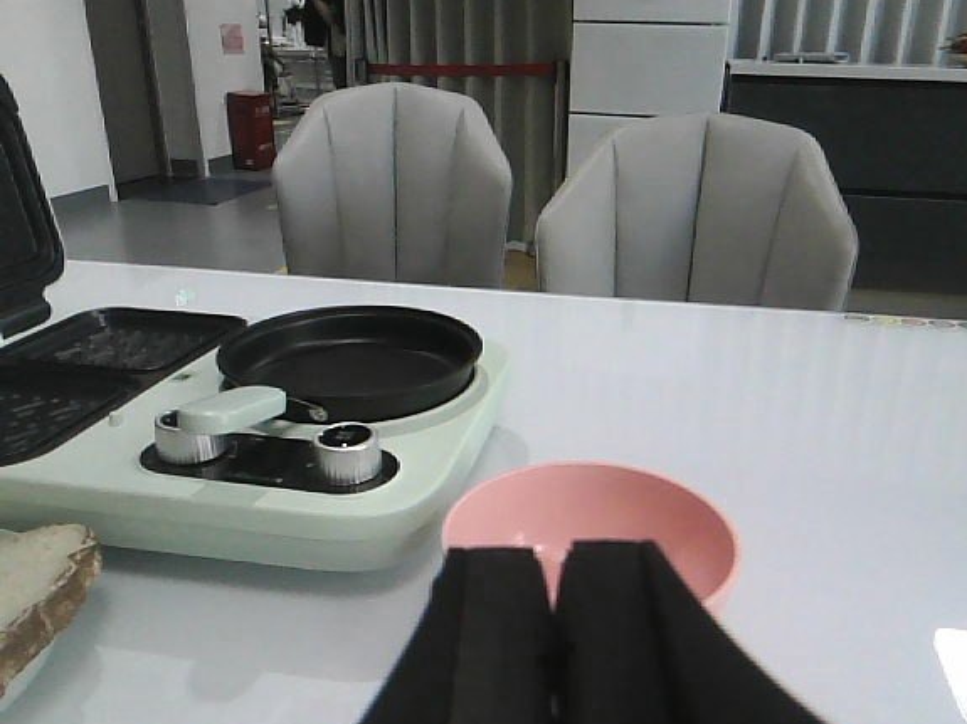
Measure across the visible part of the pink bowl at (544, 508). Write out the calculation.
Physical span ≈ 13.1 cm
Edge pixels: (445, 520), (737, 544)
Span in the image = sqrt((737 - 445)^2 + (544 - 520)^2) = 293 px
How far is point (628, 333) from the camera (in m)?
0.805
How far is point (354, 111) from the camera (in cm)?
175.5
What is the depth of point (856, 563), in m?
0.457
